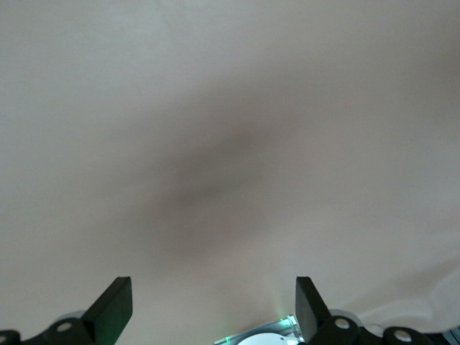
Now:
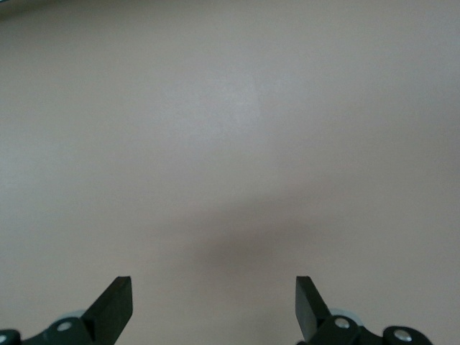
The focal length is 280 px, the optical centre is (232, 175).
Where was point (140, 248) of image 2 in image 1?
[61, 234]
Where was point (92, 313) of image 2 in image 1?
on the gripper
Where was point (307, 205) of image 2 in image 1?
[249, 154]
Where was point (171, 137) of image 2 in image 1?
[53, 95]
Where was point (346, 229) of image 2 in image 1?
[295, 174]
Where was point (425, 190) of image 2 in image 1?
[379, 117]
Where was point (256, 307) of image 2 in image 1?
[209, 265]
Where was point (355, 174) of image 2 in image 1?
[301, 110]
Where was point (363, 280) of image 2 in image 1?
[316, 220]
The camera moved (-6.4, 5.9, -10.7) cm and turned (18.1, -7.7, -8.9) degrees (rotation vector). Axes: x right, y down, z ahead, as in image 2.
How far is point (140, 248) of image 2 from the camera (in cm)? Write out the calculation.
Same point in image 1: (61, 234)
Lens distortion: small
With the camera's turn undone = (61, 234) rotated by (-18.1, 7.7, 8.9) degrees = (80, 301)
Shift in x = 80 − 140 = -60 px
Pixels from centre = 80 − 232 = -152 px
Depth = (focal length × move right − pixels from centre × move ahead) ÷ shift = (280 × (-6.4) − (-152) × (-10.7)) ÷ (-60) = (-1792 − 1626.4) ÷ (-60) = -3418.4 ÷ (-60) = 57.0 cm
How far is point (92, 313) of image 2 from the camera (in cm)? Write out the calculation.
Same point in image 1: it moves with the camera, so can't triangulate
Estimated depth ≈ 11.5 cm
